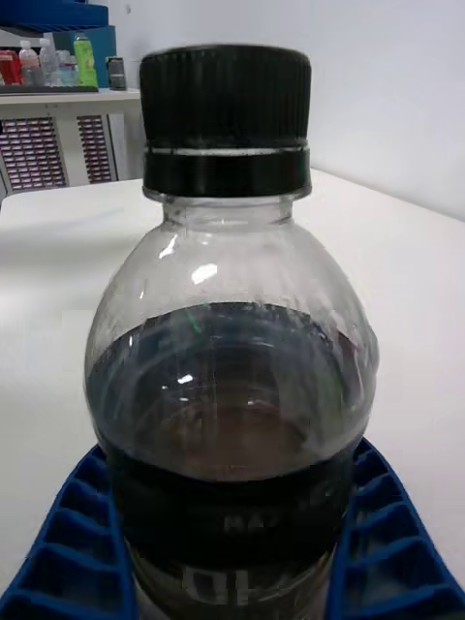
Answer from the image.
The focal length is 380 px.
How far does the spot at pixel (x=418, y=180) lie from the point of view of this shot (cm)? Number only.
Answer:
59.6
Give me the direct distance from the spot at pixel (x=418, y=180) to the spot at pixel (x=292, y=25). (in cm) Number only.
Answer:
45.7
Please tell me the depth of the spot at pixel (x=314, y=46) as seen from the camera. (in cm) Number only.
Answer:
73.2
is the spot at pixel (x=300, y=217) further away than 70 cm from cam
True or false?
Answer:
false
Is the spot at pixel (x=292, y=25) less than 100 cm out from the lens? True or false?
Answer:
true
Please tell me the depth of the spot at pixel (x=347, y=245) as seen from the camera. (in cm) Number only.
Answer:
46.3
